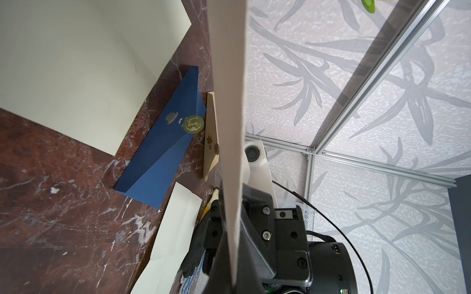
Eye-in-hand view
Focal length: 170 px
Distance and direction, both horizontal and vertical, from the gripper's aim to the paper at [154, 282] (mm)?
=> 156 millimetres left, then 281 millimetres down.
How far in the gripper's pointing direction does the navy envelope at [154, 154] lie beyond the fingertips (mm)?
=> 125 millimetres.
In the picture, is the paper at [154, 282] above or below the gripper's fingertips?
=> Below.
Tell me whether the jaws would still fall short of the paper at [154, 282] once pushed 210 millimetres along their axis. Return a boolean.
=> False
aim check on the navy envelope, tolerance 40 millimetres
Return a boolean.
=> False
